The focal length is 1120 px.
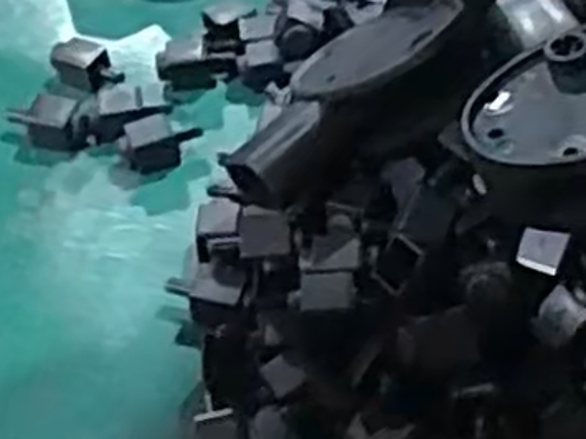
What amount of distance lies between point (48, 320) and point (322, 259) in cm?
12.0

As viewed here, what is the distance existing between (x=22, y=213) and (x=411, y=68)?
18.9cm

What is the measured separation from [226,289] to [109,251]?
0.068 meters

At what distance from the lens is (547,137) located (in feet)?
1.178

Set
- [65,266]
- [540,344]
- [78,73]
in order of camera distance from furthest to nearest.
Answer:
[78,73], [65,266], [540,344]

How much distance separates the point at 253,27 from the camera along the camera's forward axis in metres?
0.552

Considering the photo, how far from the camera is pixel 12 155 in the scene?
1.733ft

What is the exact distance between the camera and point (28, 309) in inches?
18.26

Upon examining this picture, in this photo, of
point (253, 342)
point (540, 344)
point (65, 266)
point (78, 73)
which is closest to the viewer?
point (540, 344)

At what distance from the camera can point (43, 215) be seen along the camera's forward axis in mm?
496

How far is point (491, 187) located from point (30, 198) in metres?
0.220

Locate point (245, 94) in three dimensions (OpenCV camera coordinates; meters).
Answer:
(-0.022, -0.059, 0.538)

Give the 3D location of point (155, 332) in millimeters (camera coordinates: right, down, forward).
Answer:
(-54, 45, 448)

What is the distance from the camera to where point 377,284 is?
388mm

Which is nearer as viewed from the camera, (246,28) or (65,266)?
(65,266)

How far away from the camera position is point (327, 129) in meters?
0.434

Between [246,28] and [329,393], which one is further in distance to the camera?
[246,28]

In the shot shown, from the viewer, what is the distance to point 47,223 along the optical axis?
1.618ft

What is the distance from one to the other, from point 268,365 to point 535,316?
0.325ft

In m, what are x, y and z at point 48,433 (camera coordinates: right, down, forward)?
(-0.090, 0.079, 0.419)

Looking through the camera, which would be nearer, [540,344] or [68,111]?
[540,344]

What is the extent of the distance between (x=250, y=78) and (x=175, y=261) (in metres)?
0.111

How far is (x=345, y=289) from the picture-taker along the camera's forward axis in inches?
16.12
